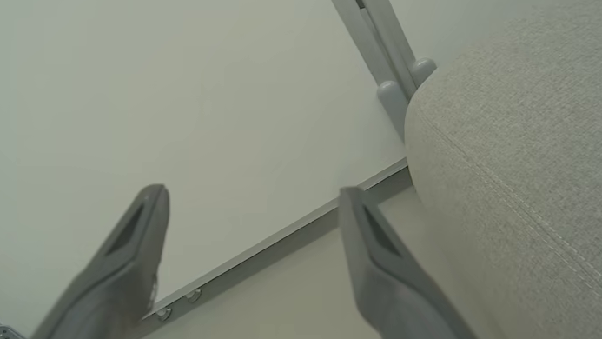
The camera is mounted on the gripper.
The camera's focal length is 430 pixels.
The distance from the camera to the surface at <284, 327> is 78.4 centimetres.
Ranking the surface at <385, 273> and the surface at <346, 108> by depth, the farther comes out as the surface at <346, 108>.
Taking depth into account, the surface at <390, 131> and the surface at <228, 285> are 48.9 centimetres apart.
A string stretched from the surface at <167, 275> to the surface at <346, 108> would measure 50.1 centimetres.
Between the surface at <420, 174> and the surface at <385, 273>, the distance is 41.7 centimetres.
The surface at <420, 174> lies at roughly 48.7 centimetres from the camera.
The camera sees the surface at <390, 131> at a depth of 81.8 centimetres.
From the viewpoint of this photo, the surface at <167, 275> is 87.3 centimetres away.
